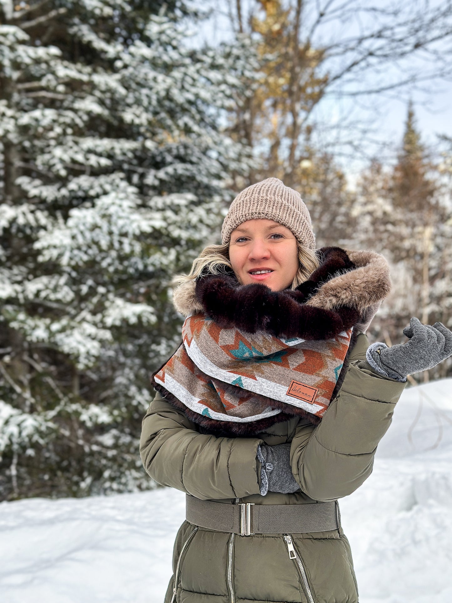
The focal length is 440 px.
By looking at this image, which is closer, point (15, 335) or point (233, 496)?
point (233, 496)

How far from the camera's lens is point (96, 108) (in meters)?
5.29

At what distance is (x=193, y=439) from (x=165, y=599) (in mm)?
604

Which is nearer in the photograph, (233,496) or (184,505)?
(233,496)

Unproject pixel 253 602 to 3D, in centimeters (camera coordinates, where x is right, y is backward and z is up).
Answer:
(7, -119, -82)

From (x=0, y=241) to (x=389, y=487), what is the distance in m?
5.87

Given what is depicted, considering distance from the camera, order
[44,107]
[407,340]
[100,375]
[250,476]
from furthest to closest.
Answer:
[100,375] → [44,107] → [250,476] → [407,340]

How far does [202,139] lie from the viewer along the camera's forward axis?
21.2 feet

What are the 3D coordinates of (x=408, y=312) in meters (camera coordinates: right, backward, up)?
(3.95, -9.41, -0.23)

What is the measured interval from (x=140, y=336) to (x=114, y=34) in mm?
4551

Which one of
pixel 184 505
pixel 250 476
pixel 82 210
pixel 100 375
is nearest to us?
pixel 250 476

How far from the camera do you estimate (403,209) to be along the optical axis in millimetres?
12672

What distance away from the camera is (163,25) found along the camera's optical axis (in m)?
5.30

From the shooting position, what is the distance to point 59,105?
5.84 metres

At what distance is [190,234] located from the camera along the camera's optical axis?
5863mm

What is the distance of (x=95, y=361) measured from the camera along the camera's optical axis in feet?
17.7

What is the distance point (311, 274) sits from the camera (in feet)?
4.78

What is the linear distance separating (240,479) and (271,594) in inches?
12.7

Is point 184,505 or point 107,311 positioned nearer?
point 184,505

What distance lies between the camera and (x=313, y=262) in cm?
155

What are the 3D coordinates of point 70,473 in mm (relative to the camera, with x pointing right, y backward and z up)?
(-2257, -6328, -2498)

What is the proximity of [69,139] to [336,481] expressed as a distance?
5433 mm

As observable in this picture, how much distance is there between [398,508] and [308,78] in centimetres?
866
